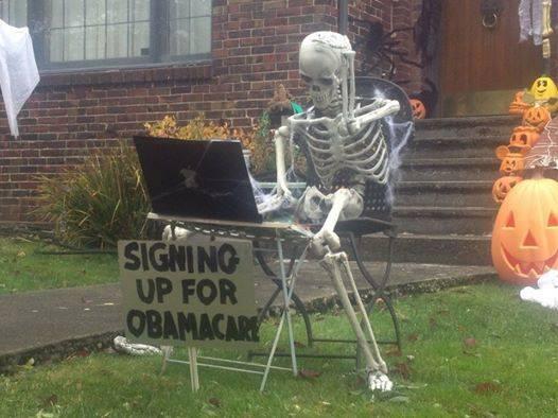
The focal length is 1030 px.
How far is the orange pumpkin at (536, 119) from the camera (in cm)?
906.2
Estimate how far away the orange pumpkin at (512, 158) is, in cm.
868.8
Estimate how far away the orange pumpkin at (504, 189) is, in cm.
840.6
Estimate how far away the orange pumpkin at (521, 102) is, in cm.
1018.0
